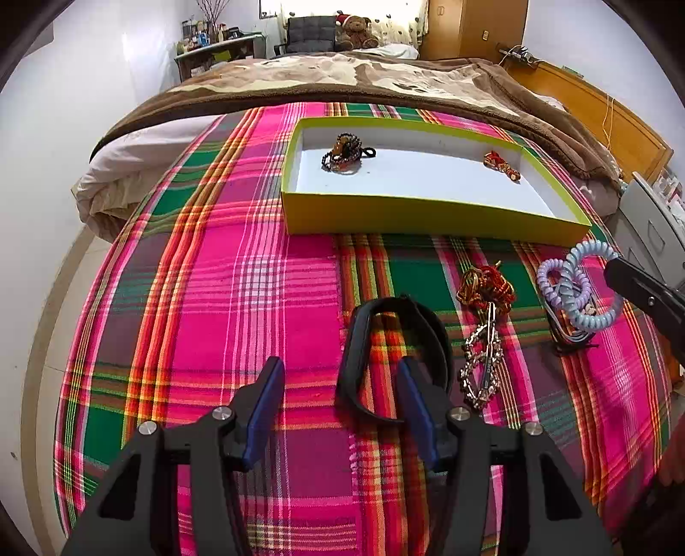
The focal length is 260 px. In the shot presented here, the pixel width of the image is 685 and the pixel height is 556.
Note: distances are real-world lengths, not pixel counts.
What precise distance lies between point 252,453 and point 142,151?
2.022 feet

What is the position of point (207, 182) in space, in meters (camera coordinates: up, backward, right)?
(0.105, -0.209, -0.122)

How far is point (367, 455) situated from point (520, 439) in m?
0.067

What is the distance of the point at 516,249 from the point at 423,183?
98 millimetres

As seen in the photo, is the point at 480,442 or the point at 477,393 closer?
the point at 480,442

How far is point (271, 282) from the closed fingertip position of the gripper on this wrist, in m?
0.060

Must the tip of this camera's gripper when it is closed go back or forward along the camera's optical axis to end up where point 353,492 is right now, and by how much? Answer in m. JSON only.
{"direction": "back", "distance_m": 0.040}

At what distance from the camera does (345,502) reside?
8.8 cm

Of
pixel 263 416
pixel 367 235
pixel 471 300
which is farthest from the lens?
pixel 367 235

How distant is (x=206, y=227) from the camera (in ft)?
0.573

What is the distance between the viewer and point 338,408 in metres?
0.113

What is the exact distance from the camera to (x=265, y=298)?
0.472 feet

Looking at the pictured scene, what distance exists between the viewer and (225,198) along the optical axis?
0.195 m

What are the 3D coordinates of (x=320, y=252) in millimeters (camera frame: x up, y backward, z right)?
(27, -163, -11)

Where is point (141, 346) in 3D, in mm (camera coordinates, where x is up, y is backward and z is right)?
(-31, -123, -117)

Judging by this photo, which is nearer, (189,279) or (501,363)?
(501,363)

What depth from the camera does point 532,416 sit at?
0.106 metres

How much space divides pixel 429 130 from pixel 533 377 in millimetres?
256

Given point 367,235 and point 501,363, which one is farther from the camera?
point 367,235

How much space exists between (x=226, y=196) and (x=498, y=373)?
23.4cm

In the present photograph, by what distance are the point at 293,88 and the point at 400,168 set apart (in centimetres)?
39.1

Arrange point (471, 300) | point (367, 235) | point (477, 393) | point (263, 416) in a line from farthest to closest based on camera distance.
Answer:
point (367, 235)
point (471, 300)
point (477, 393)
point (263, 416)

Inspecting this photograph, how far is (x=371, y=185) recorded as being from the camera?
0.203 meters

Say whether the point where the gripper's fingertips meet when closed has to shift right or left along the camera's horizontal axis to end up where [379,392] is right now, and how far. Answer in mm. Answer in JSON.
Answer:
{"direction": "right", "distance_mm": 20}

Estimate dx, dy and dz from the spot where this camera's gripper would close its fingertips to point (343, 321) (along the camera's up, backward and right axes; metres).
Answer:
(0.021, -0.008, 0.003)

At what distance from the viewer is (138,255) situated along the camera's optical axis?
16.0cm

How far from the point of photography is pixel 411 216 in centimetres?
15.8
